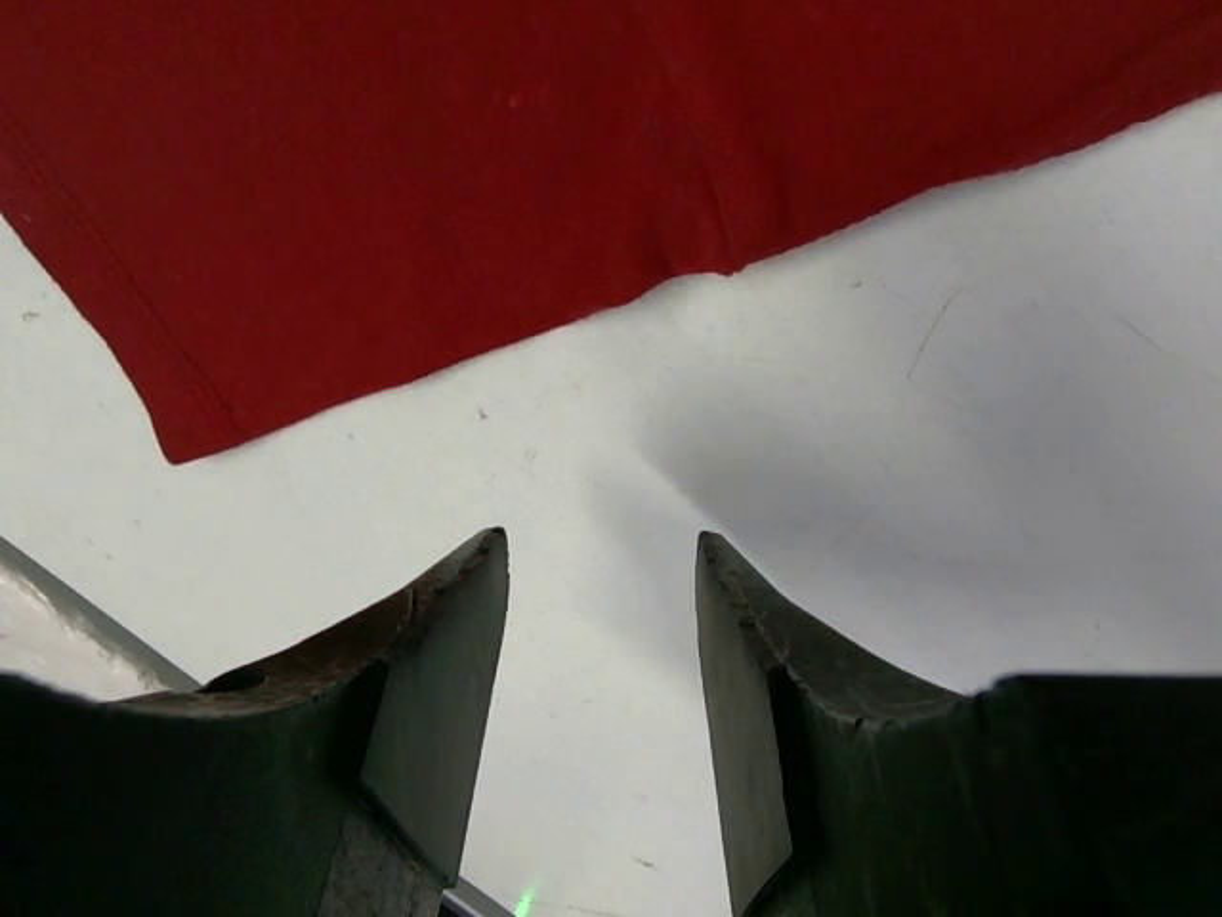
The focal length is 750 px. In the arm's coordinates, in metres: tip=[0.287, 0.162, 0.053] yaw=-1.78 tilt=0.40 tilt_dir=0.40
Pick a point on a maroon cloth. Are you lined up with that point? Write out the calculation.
Maroon cloth: pixel (298, 205)
Spot straight below the gripper: (647, 440)
Offset right in the image: about -0.081 m
Offset up in the image: about 0.052 m
Image right, in the arm's axes = (cos(yaw), sin(yaw)) = (cos(-1.78), sin(-1.78)) = (-0.208, -0.978)
Image up, in the arm's axes = (-sin(yaw), cos(yaw)) = (0.978, -0.208)
Move = offset right * image right + offset up * image up = -0.081 * (-0.208, -0.978) + 0.052 * (0.978, -0.208) = (0.068, 0.068) m
Target = tip + move = (0.287, 0.162) + (0.068, 0.068) = (0.355, 0.230) m
Length of the move = sqrt(0.068^2 + 0.068^2) = 0.096 m
Lined up (within 0.02 m)? 0.096 >= 0.02, so no
